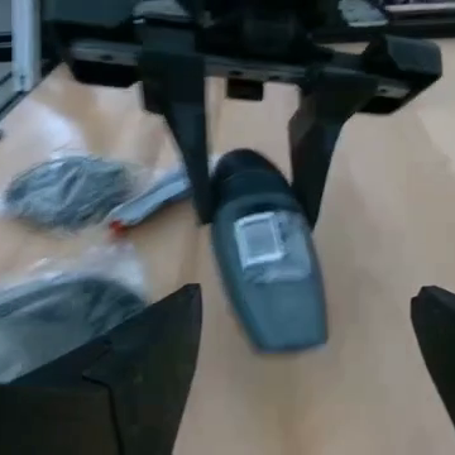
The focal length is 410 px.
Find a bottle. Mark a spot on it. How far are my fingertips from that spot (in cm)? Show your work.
Where the fingertips would meet: at (304, 300), depth ≈ 10.9 cm
Bottle: at (264, 264), depth ≈ 14.9 cm
Forward = object depth − fingertip depth = 14.9 − 10.9 = 4.0 cm
Right of the fingertips ≈ -1.1 cm
Down from the fingertips ≈ -0.6 cm
Distance = √(forward² + right² + down²) = √(4.0² + (-1.1)² + (-0.6)²) = 4.2 cm
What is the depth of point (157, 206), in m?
0.278
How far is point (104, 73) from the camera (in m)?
0.199
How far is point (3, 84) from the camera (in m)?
0.489
